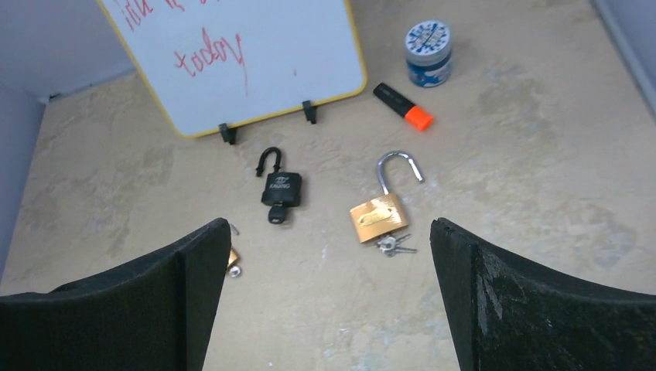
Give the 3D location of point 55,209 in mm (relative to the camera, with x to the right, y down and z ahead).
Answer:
(-563, 36, 669)

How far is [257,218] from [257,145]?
0.13m

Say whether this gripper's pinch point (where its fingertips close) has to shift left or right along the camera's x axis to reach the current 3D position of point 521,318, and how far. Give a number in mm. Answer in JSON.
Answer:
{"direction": "right", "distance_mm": 46}

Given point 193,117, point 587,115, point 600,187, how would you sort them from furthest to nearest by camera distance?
point 193,117 > point 587,115 > point 600,187

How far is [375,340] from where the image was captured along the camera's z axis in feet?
1.37

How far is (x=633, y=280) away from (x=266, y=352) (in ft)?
1.46

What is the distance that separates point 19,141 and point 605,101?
1.12 metres

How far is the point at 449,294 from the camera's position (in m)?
0.13

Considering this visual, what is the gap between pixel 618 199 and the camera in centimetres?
38.9

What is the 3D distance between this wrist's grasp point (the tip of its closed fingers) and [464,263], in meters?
0.06

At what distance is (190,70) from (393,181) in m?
0.36

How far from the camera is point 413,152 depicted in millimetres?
482

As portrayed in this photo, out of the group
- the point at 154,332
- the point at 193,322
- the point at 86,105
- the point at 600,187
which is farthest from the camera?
the point at 86,105

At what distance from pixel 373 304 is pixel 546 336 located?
0.38 metres

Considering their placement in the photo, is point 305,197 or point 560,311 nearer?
point 560,311

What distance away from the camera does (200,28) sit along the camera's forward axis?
19.05 inches

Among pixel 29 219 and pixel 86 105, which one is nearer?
pixel 29 219

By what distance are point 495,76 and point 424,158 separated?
160 mm

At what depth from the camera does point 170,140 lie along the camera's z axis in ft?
2.08

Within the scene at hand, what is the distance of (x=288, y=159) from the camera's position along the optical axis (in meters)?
0.54

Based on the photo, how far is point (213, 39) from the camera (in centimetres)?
49.1

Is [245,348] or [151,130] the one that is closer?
[245,348]

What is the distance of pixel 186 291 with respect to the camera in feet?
0.34

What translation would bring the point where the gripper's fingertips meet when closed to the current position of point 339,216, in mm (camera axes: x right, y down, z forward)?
(9, 22, 334)

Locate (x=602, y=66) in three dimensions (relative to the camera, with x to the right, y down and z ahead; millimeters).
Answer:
(357, -166, 442)

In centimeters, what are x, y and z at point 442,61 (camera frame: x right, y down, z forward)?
(14.8, -17.8, 45.8)

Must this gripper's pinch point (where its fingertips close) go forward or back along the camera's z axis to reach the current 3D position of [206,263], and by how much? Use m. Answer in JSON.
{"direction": "back", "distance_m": 0.030}
